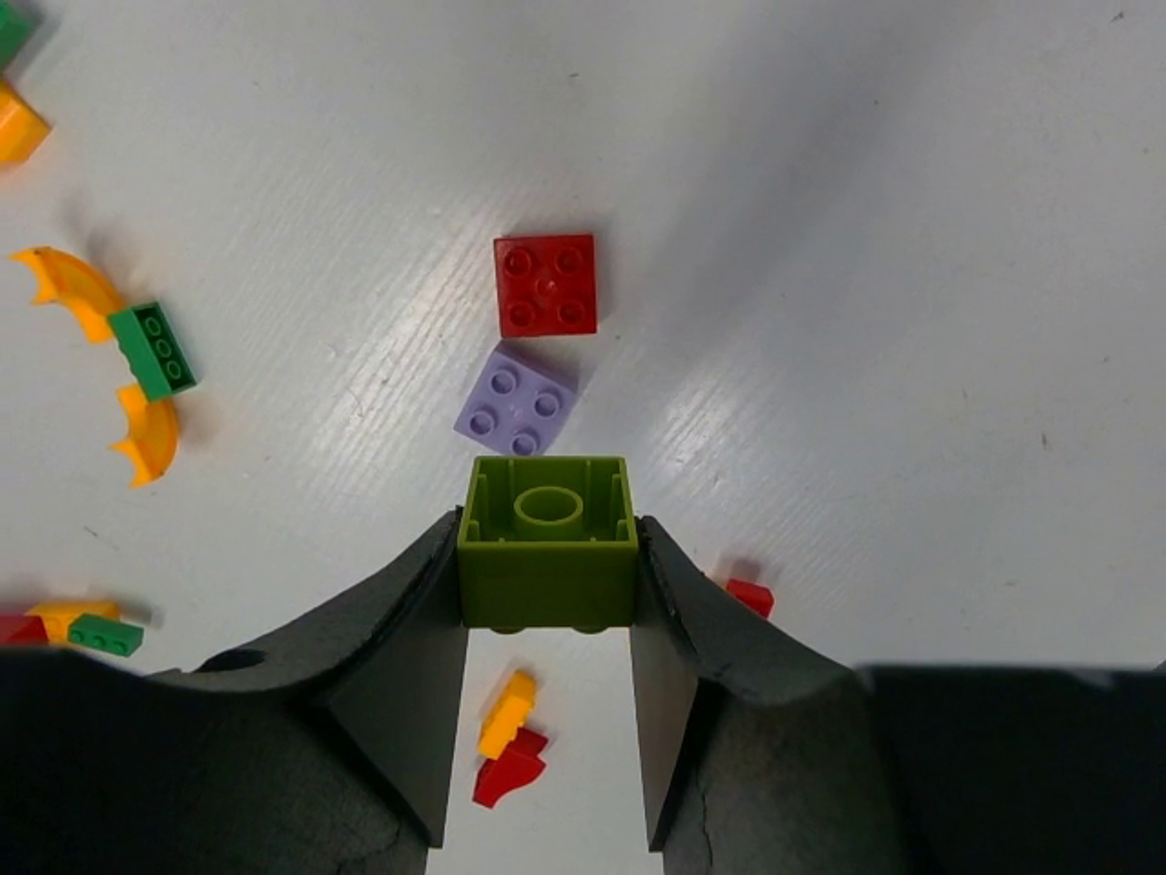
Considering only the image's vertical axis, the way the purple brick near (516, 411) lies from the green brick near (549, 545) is up.
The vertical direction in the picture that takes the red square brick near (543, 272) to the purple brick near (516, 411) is down.
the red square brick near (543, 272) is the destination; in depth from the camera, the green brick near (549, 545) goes farther
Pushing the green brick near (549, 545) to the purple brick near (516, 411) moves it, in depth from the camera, farther
